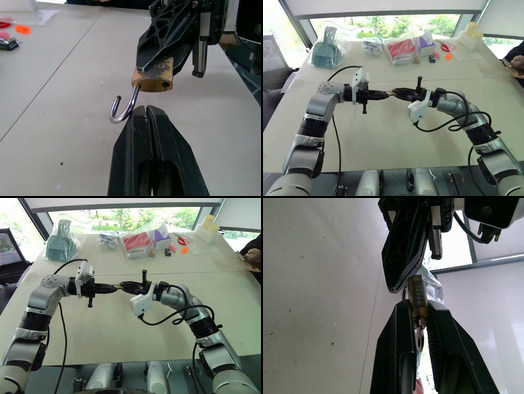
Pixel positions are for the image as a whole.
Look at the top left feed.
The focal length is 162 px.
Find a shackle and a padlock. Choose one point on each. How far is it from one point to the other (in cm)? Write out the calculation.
Shackle: at (131, 103), depth: about 9.2 cm
Padlock: at (154, 76), depth: about 9.7 cm
Difference across the image: about 2.1 cm
Depth difference = 9.7 - 9.2 = 0.5 cm
Straight-line distance = sqrt(difference across the image^2 + depth difference^2) = sqrt(2.1^2 + 0.5^2) = 2.2 cm
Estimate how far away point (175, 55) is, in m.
0.126
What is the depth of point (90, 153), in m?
0.199
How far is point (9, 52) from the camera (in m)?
0.359
